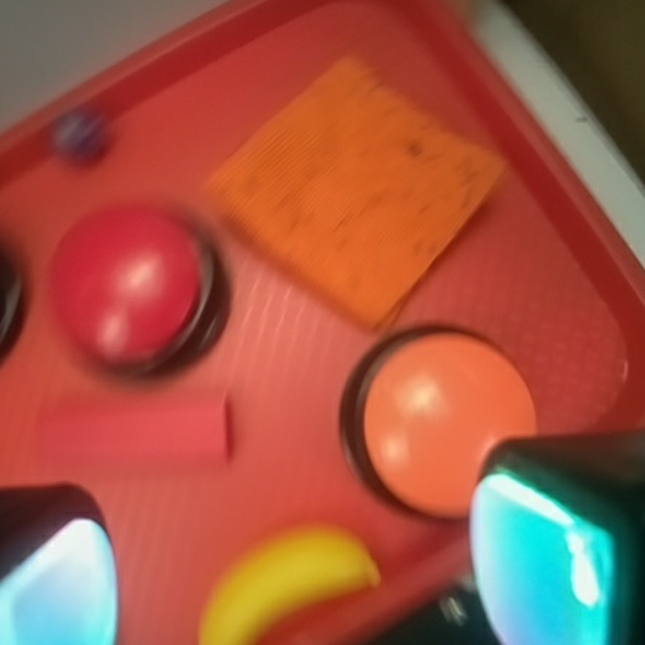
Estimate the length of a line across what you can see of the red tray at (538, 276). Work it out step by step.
Physical size ≈ 31.0 cm
Opposite edges: (66, 96), (404, 612)
Apparent size = √((404 - 66)² + (612 - 96)²) = 617 px
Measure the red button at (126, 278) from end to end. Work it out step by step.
Physical size ≈ 7.2 cm
Opposite edges: (126, 207), (126, 364)
Apparent size = 364 - 207 = 157 px
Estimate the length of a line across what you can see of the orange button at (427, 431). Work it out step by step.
Physical size ≈ 7.5 cm
Opposite edges: (384, 485), (495, 350)
Apparent size = √((495 - 384)² + (485 - 350)²) = 175 px
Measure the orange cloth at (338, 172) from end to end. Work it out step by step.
Physical size ≈ 10.2 cm
Opposite edges: (271, 120), (441, 251)
Apparent size = √((441 - 271)² + (251 - 120)²) = 215 px
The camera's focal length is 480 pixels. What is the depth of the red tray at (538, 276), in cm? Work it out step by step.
Distance from the camera = focal length · physical size / apparent size = 480 · 31.0 / 617 = 24.1 cm
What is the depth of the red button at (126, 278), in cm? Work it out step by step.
Distance from the camera = focal length · physical size / apparent size = 480 · 7.2 / 157 = 22.0 cm
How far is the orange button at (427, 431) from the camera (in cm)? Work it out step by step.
Distance from the camera = focal length · physical size / apparent size = 480 · 7.5 / 175 = 20.6 cm
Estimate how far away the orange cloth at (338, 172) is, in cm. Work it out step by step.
Distance from the camera = focal length · physical size / apparent size = 480 · 10.2 / 215 = 22.8 cm
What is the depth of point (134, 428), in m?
0.23
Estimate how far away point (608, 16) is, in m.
0.23
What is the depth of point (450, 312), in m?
0.24
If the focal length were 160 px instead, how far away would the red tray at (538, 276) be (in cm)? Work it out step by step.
Distance from the camera = focal length · physical size / apparent size = 160 · 31.0 / 617 = 8.0 cm
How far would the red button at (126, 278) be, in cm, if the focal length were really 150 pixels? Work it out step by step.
Distance from the camera = focal length · physical size / apparent size = 150 · 7.2 / 157 = 6.9 cm
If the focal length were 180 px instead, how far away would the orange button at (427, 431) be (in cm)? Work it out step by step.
Distance from the camera = focal length · physical size / apparent size = 180 · 7.5 / 175 = 7.7 cm
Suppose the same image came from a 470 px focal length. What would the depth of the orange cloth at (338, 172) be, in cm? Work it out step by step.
Distance from the camera = focal length · physical size / apparent size = 470 · 10.2 / 215 = 22.3 cm
